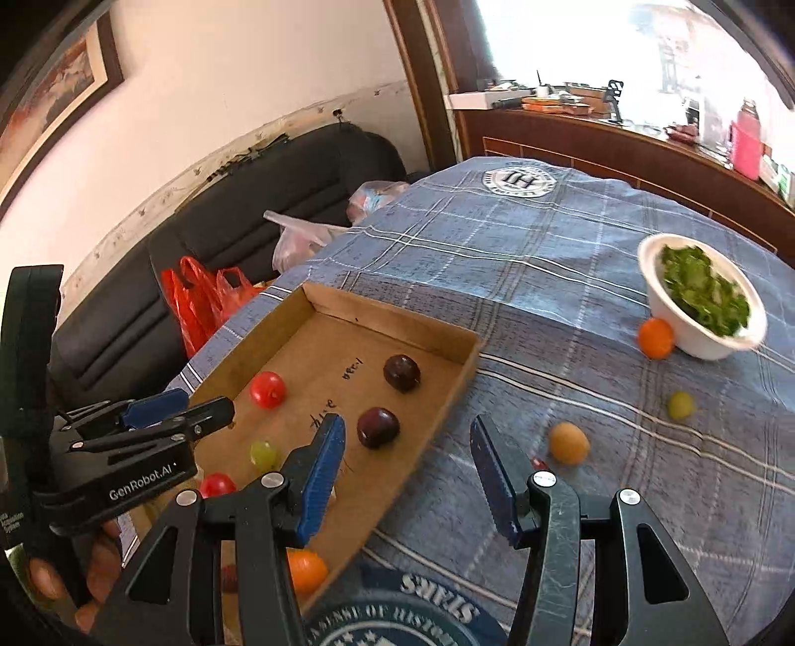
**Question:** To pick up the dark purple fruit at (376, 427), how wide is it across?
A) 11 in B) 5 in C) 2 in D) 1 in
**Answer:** D)

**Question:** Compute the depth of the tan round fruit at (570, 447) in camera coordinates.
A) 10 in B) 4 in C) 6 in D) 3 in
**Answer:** C)

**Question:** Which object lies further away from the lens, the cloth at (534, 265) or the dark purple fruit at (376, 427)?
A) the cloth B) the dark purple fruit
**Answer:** A)

